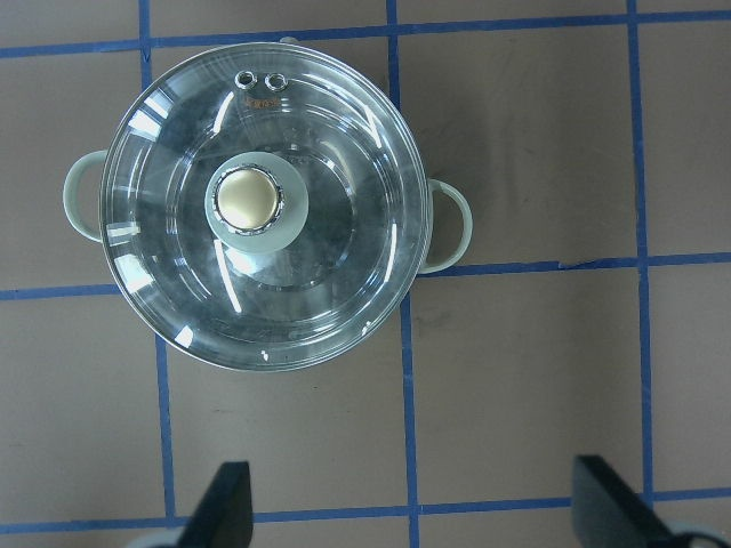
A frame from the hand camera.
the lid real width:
243 millimetres
